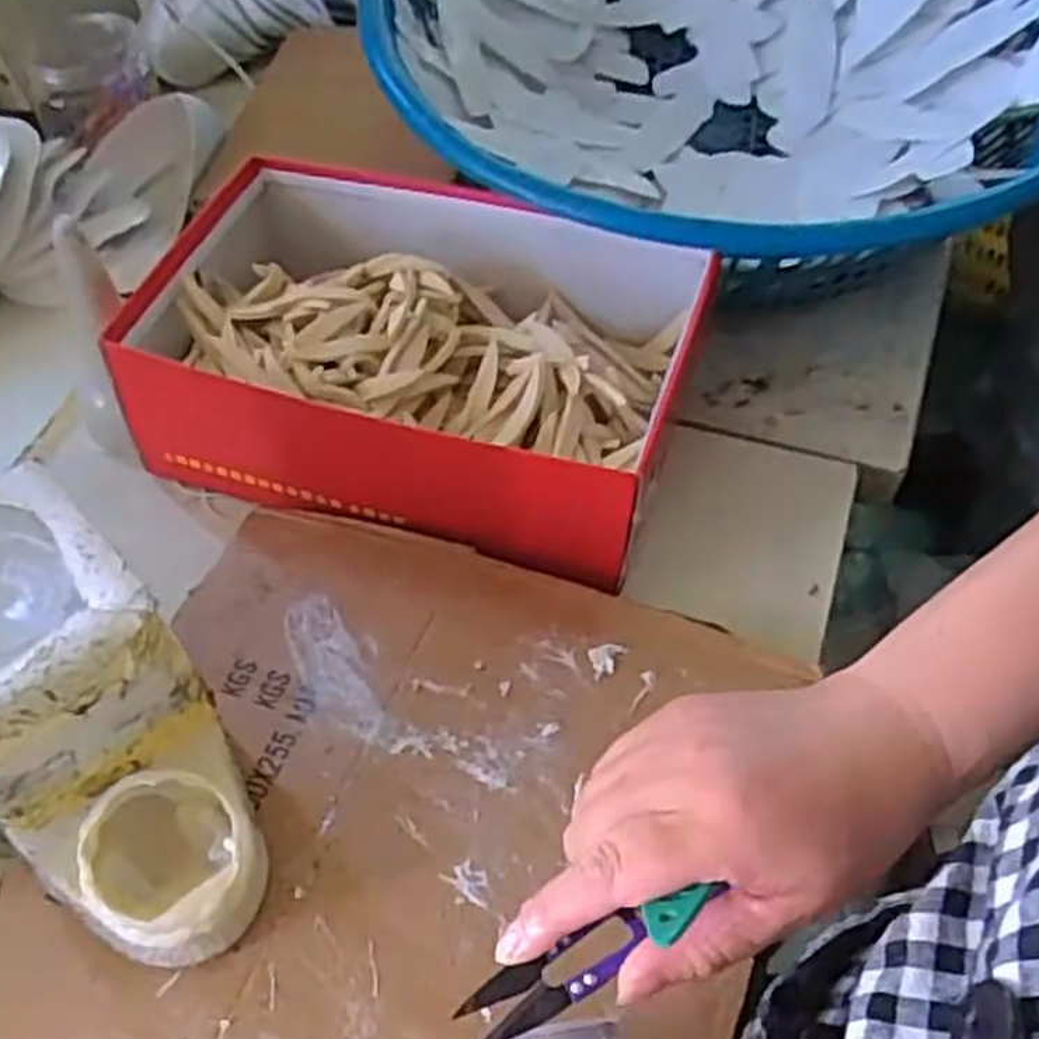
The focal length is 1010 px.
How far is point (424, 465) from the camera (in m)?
0.588
